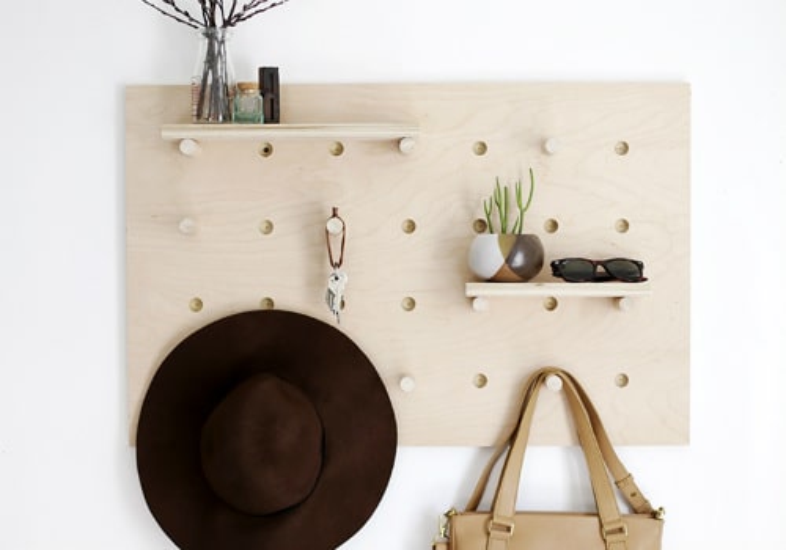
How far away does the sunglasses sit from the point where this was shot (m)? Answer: Roughly 1.98 metres.
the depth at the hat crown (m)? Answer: 1.96 metres.
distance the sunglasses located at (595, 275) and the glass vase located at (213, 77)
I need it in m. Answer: Around 0.66 metres, point to point.
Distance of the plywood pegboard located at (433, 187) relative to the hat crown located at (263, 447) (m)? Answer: It's about 0.49 metres.
